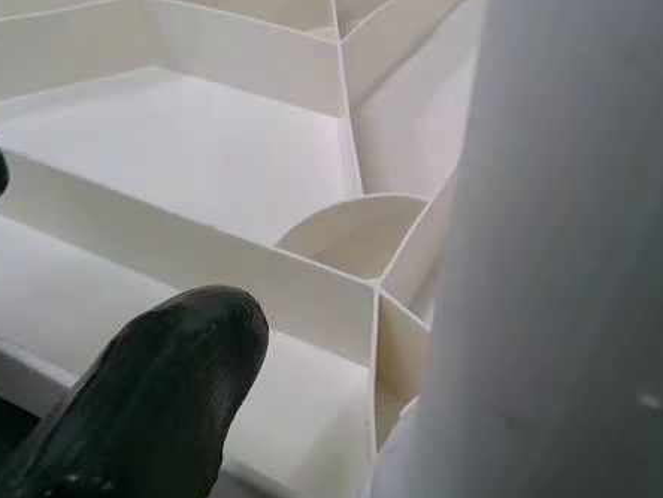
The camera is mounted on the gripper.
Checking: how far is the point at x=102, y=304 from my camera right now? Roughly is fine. 16 cm
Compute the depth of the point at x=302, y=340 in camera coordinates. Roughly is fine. 14 cm
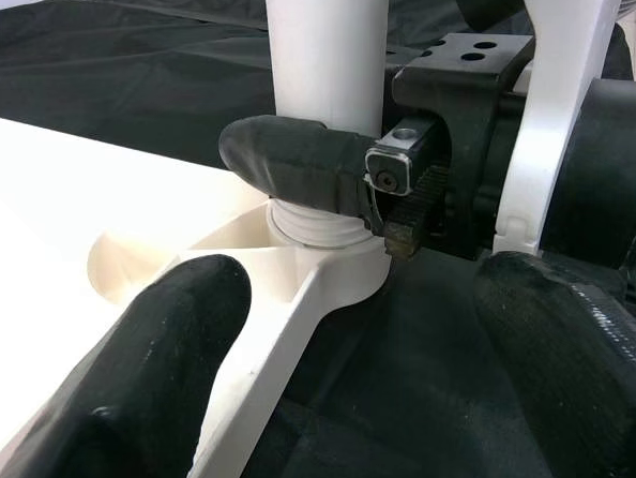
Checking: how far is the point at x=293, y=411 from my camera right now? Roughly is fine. 17 cm
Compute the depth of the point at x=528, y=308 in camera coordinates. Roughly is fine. 8 cm
